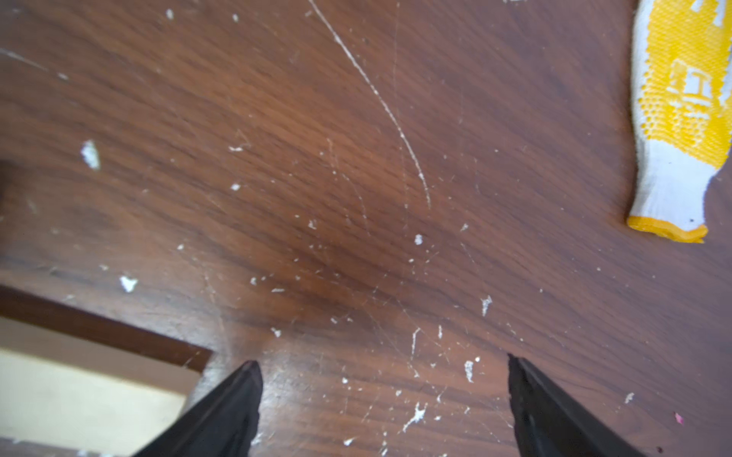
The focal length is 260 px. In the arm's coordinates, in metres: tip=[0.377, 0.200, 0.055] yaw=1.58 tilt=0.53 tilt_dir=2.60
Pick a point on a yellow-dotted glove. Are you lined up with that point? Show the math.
Yellow-dotted glove: pixel (672, 80)
Going straight down, the gripper lands at: (360, 341)
Error right in the image ~ 0.207 m
Error up in the image ~ 0.143 m
Image right, in the arm's axes = (cos(yaw), sin(yaw)) = (cos(1.58), sin(1.58)) = (-0.009, 1.000)
Image up, in the arm's axes = (-sin(yaw), cos(yaw)) = (-1.000, -0.009)
Move = error right * image right + error up * image up = 0.207 * (-0.009, 1.000) + 0.143 * (-1.000, -0.009) = (-0.145, 0.206) m
Goal = tip + move = (0.377, 0.200) + (-0.145, 0.206) = (0.232, 0.406) m
Distance to move = sqrt((-0.145)**2 + 0.206**2) = 0.252 m
Lined up (within 0.02 m)? 0.252 >= 0.02, so no
